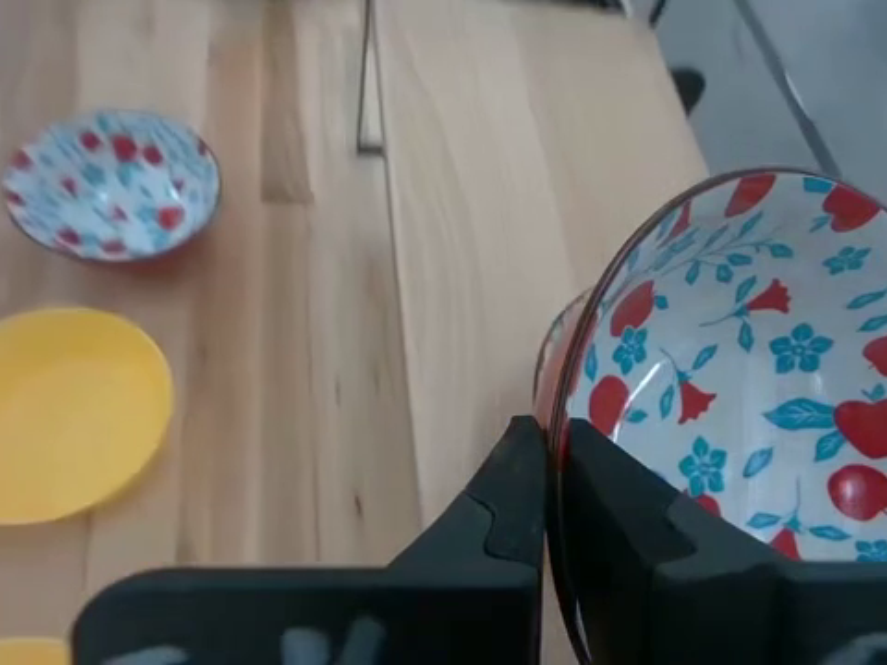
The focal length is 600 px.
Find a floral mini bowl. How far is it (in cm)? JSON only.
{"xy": [111, 183], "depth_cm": 41.3}
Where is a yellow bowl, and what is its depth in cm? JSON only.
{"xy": [41, 405], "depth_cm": 34.9}
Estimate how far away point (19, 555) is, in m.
0.318
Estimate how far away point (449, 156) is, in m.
0.325
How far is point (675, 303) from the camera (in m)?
0.160
